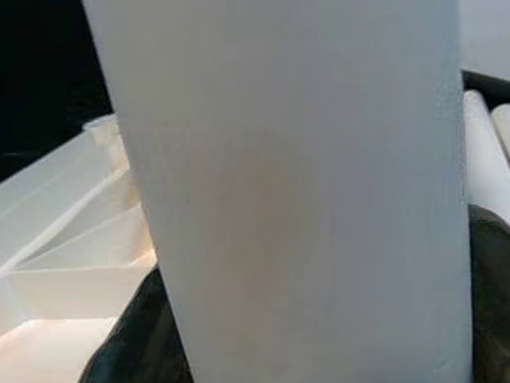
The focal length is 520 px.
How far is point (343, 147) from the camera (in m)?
0.05
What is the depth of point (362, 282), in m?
0.05
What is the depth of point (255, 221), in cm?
5.3
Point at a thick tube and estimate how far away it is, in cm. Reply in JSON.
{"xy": [299, 279], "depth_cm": 5.3}
